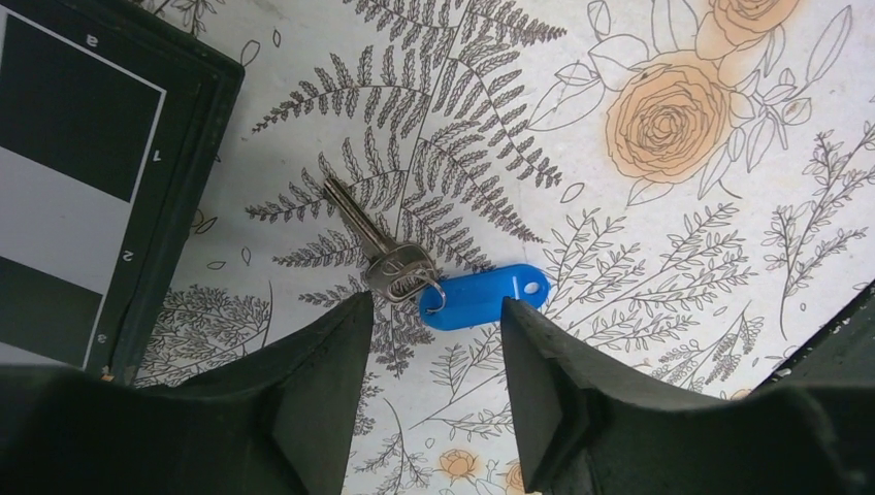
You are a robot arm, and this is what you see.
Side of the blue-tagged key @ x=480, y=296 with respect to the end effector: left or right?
right
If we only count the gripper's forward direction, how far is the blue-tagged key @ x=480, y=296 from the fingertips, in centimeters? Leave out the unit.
1.0
